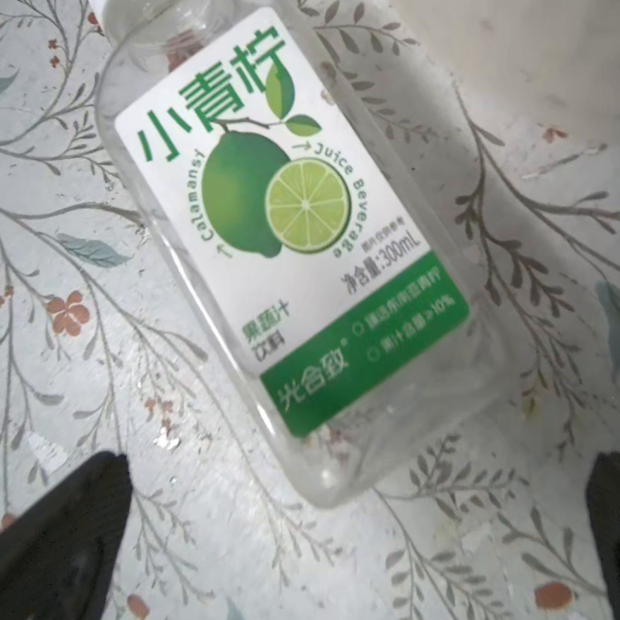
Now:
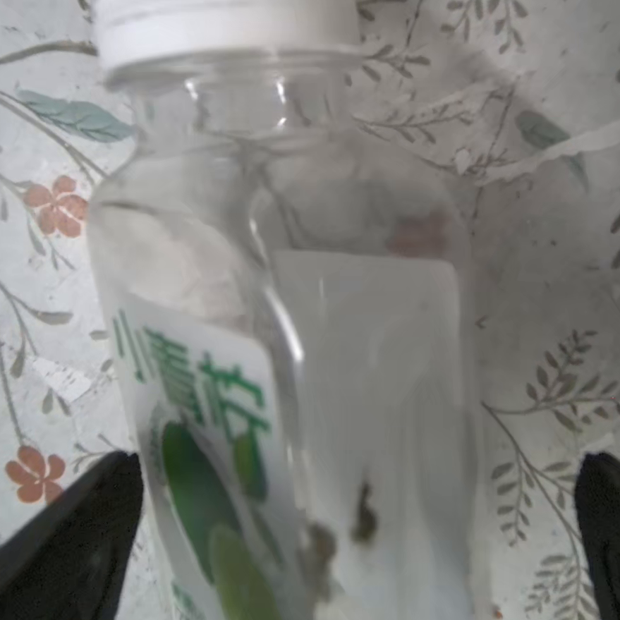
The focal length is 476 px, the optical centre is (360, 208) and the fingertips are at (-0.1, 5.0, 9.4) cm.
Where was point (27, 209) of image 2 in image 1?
[47, 315]
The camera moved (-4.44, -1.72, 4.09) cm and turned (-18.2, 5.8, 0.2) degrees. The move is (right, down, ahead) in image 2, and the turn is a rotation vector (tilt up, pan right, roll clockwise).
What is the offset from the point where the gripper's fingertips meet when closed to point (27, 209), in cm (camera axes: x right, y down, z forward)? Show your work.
Same point in image 1: (47, 315)
Lens distortion: small
Corrected for the turn = (47, 315) rotated by (18.2, -5.8, -0.2) degrees = (-19, 165)
Parallax in x = -19 - 27 = -46 px
Pixels from centre = -19 - 360 = -379 px
Depth = (focal length * move right - pixels from centre * move ahead) / parallax = (476 * (-4.44) - (-379) * 4.09) / (-46) = (-2113.44 - (-1550.11)) / (-46) = -563.33 / (-46) = 12.2 cm
Right of the camera = (x - centre x) * depth / focal length = (27 - 360) * 12.2 / 476 = -8.5 cm
Down from the camera = (y - centre y) * depth / focal length = (209 - 208) * 12.2 / 476 = 0.0 cm
Offset = (right, down, depth) - fingertips = (-8.5, 0.0, 12.2) - (-0.1, 5.0, 9.4) = (-8.4, -5.0, 2.8) cm
Between the fingers? no
